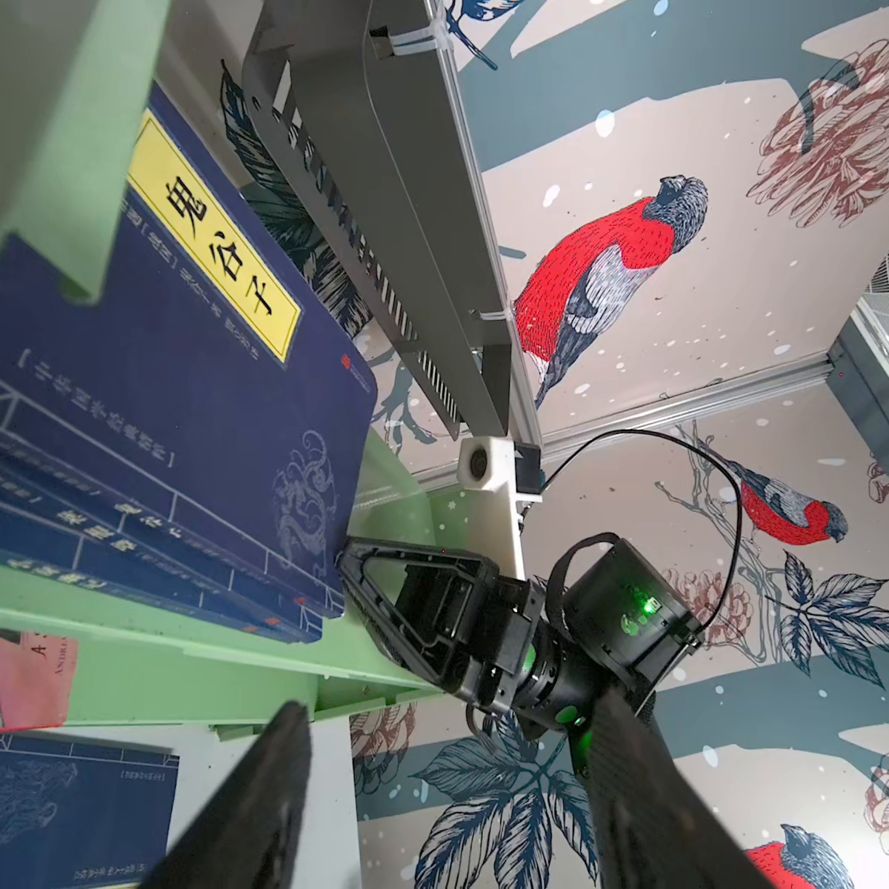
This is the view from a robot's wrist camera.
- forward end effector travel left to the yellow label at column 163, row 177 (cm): 12.0
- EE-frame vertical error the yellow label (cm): up by 8.4
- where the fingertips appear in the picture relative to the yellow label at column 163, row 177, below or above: below
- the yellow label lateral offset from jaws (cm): left by 9.4
